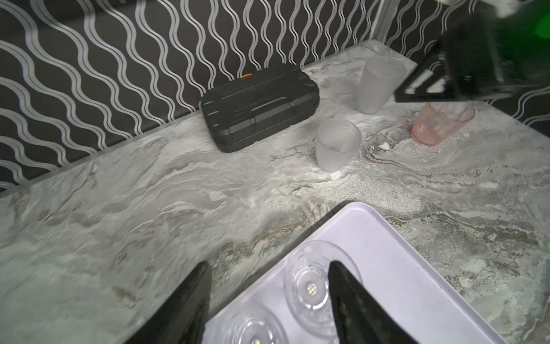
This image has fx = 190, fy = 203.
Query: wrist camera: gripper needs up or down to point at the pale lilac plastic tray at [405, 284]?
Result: Down
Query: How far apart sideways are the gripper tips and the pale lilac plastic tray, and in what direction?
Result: 191 mm to the right
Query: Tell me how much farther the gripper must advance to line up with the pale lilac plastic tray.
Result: 107 mm
